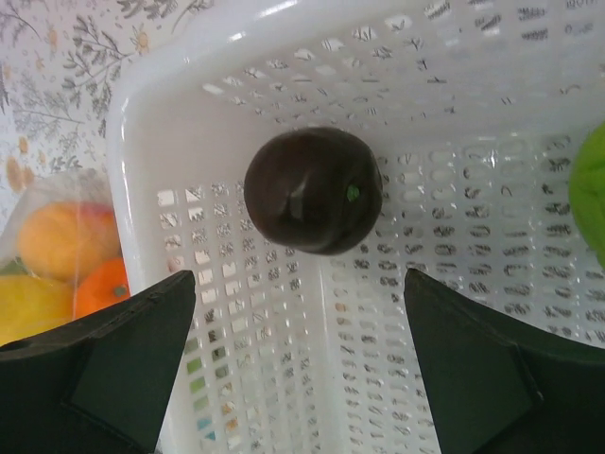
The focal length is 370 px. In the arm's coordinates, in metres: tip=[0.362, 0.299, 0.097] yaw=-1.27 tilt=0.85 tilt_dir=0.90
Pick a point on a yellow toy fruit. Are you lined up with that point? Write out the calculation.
Yellow toy fruit: pixel (66, 240)
Where the gripper would land if it went straight down: (344, 256)
Offset right in the picture ≈ -0.239 m
Offset up in the picture ≈ -0.019 m (as if seen from straight overhead; perspective puts the point's pixel above the landing spot)
Picture right, in the arm's axes = (cos(yaw), sin(yaw)) = (cos(-1.27), sin(-1.27)) = (0.296, -0.955)
Picture up, in the arm's axes = (-sin(yaw), cos(yaw)) = (0.955, 0.296)
Move = offset right × picture right + offset up × picture up = -0.239 × (0.296, -0.955) + (-0.019) × (0.955, 0.296) = (-0.089, 0.223) m
Goal = tip + move = (0.362, 0.299) + (-0.089, 0.223) = (0.273, 0.522) m
Length of the move = √((-0.089)² + 0.223²) = 0.240 m
Lined up (within 0.02 m)? 0.240 ≥ 0.02, so no
